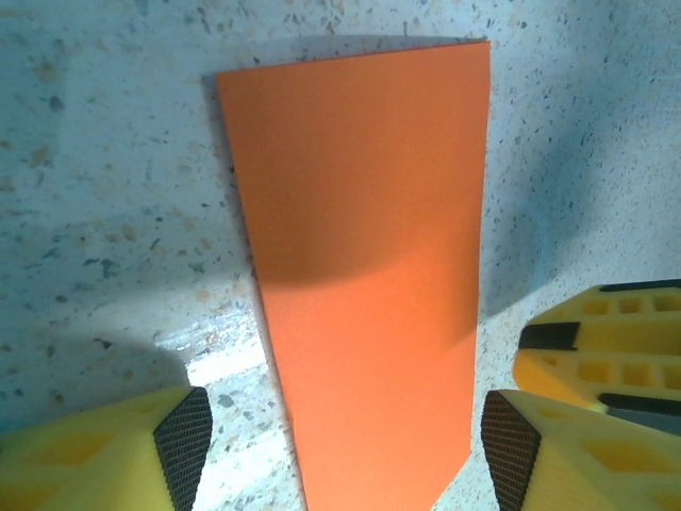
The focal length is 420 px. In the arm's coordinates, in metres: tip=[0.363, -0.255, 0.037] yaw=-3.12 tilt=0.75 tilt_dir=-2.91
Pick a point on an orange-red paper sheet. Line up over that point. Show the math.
Orange-red paper sheet: pixel (358, 151)
Spot straight below the gripper: (284, 360)
Gap right in the image ≈ 0.025 m
Gap up in the image ≈ 0.053 m
Image right, in the arm's axes = (cos(yaw), sin(yaw)) = (cos(-3.12), sin(-3.12)) = (-1.000, -0.022)
Image up, in the arm's axes = (-sin(yaw), cos(yaw)) = (0.022, -1.000)
Move = gap right × image right + gap up × image up = 0.025 × (-1.000, -0.022) + 0.053 × (0.022, -1.000) = (-0.024, -0.054) m
Goal = tip + move = (0.363, -0.255) + (-0.024, -0.054) = (0.339, -0.309) m
Distance to move = √((-0.024)² + (-0.054)²) = 0.059 m
Lined up already (within 0.02 m)? 0.059 ≥ 0.02, so no
